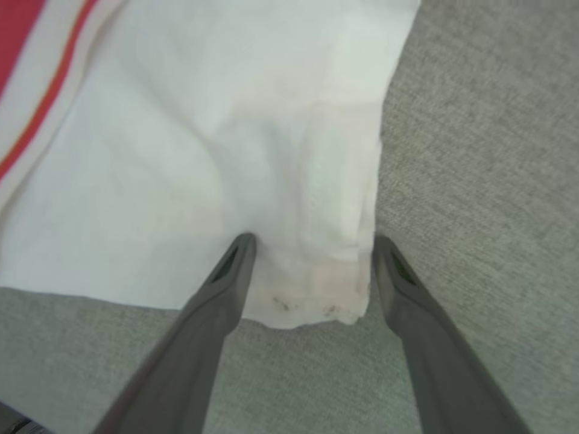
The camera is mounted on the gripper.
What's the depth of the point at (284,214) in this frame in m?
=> 0.091 metres
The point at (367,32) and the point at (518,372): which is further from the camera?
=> the point at (518,372)
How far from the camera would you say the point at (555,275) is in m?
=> 0.092 metres
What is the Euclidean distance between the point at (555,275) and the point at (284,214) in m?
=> 0.091 metres
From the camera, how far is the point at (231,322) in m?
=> 0.082 metres
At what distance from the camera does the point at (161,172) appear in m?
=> 0.096 metres
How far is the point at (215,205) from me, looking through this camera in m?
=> 0.097 metres
